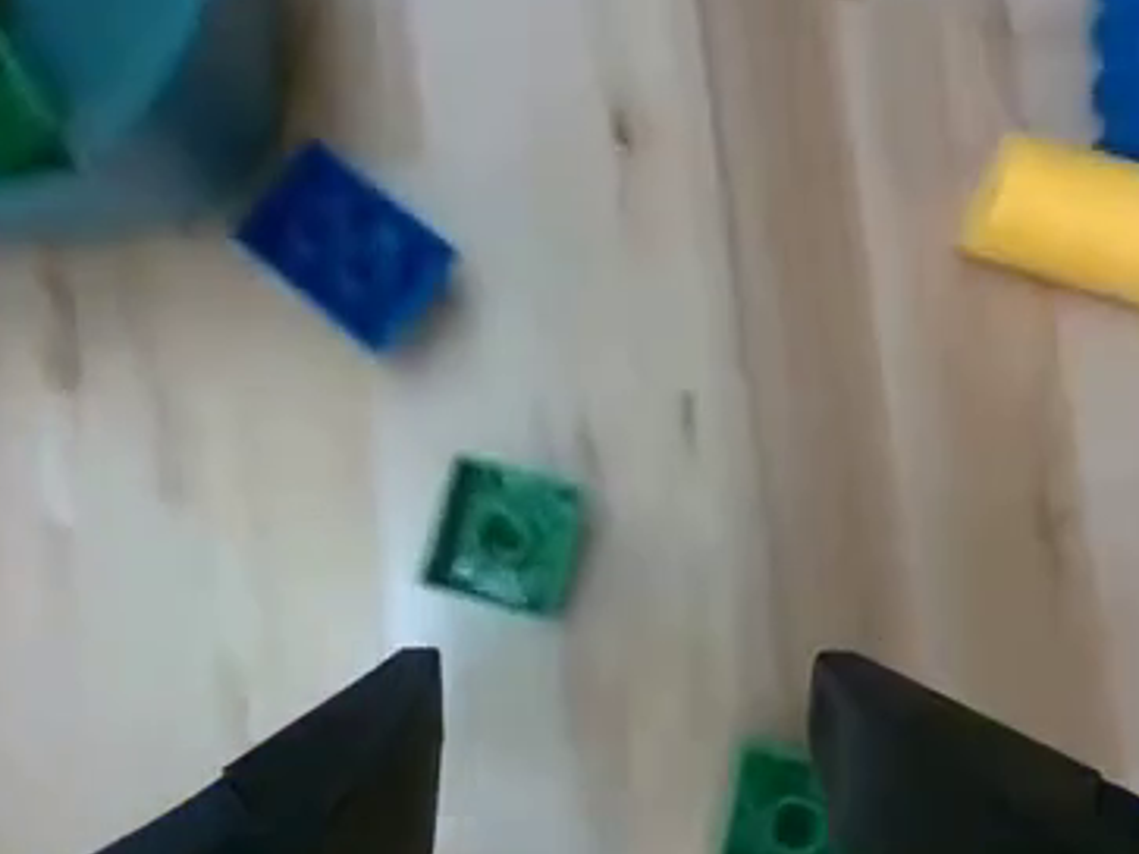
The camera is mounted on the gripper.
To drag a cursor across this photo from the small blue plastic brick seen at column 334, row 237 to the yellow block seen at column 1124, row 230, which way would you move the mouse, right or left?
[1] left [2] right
2
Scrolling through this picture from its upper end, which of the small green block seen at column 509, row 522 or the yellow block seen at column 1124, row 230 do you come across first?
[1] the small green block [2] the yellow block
2
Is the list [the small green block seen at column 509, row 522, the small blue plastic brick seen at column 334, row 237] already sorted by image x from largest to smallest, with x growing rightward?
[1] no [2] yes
2
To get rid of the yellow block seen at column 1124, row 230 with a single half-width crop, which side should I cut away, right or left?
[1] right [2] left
1
